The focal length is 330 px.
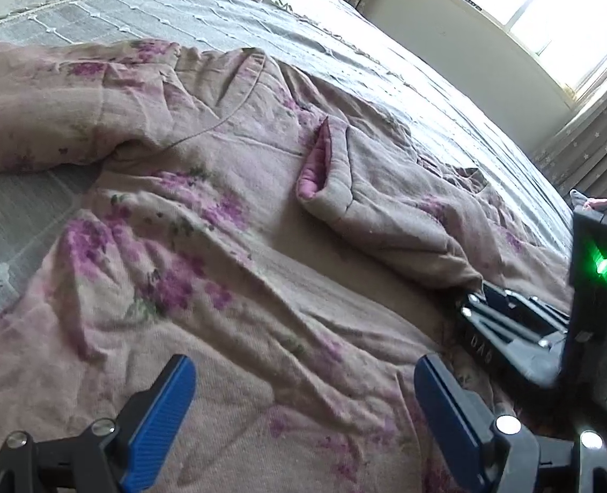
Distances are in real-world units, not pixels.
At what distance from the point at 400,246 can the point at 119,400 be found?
0.184 meters

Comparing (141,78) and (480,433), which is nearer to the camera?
(480,433)

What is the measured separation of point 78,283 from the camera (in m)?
0.113

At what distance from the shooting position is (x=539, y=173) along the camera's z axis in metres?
1.121

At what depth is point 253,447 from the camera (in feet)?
0.386

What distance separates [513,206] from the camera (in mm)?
557

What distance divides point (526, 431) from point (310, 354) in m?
0.107

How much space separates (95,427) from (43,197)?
156 millimetres

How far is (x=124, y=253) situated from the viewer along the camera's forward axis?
0.442 feet

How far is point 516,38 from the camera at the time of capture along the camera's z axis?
5.096ft

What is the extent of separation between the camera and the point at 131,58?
0.736 ft

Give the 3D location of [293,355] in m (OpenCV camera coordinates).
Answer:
(-0.005, 0.051, 0.148)

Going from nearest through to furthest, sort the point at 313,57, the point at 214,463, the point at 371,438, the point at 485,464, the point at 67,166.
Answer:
1. the point at 485,464
2. the point at 214,463
3. the point at 371,438
4. the point at 67,166
5. the point at 313,57

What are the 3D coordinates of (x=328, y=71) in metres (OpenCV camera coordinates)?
(0.040, -0.278, 0.467)

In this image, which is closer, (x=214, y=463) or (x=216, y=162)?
(x=214, y=463)

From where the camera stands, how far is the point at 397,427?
0.151m

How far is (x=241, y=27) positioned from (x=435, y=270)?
476 mm

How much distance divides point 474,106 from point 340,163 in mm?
1204

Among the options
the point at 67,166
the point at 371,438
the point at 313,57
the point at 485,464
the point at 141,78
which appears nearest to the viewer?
the point at 485,464

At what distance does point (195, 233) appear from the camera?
154 millimetres

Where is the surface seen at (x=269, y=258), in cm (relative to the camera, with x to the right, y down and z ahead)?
(-1.8, 0.6, 17.2)

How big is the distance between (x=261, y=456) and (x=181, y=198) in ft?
0.431

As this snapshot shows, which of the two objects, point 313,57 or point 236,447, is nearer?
point 236,447
